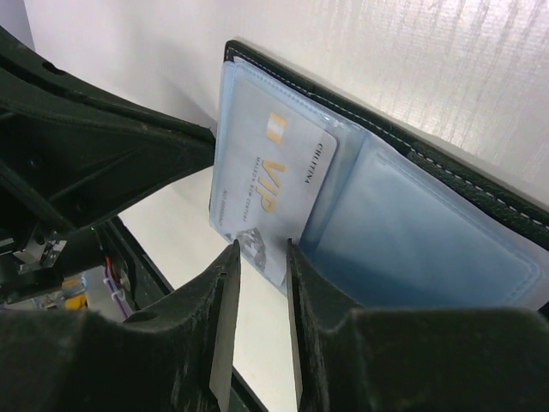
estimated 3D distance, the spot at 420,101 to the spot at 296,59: 5.3 centimeters.
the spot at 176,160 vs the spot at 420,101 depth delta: 7.2 centimeters.
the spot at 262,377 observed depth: 22.9 centimeters.
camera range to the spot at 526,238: 8.3 centimeters.
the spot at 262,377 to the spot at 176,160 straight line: 15.7 centimeters.
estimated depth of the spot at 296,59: 12.9 centimeters.
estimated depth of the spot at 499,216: 8.7 centimeters.
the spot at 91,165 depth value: 15.9 centimeters.
